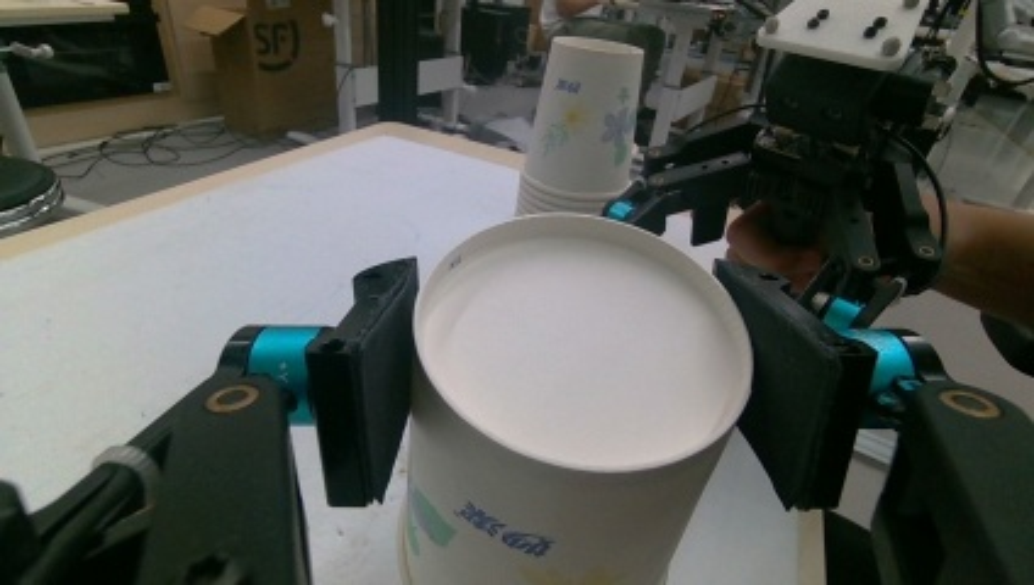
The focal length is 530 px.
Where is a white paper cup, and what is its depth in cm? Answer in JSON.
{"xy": [584, 386], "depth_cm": 7.9}
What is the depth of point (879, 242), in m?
0.217
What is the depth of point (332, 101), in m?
2.591
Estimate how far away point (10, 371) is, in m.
0.274
